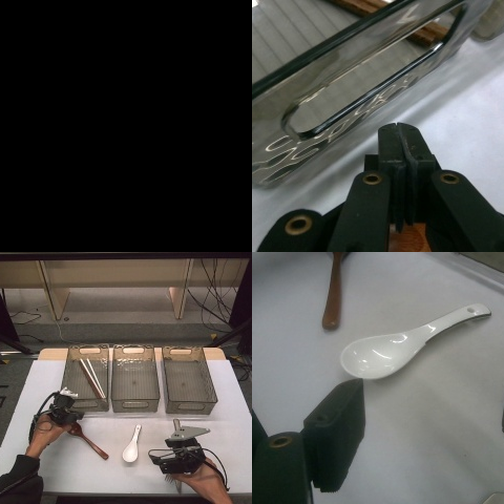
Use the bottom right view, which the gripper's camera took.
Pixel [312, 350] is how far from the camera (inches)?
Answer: Roughly 8.8 in.
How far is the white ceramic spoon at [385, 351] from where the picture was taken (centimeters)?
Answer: Close to 18.6 cm.
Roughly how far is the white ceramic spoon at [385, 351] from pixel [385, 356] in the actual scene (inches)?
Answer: Close to 0.2 in.
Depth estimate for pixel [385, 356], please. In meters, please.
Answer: That's 0.183 m.
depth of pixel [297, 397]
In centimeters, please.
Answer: That's 20.3 cm.
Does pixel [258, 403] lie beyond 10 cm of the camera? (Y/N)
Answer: Y.
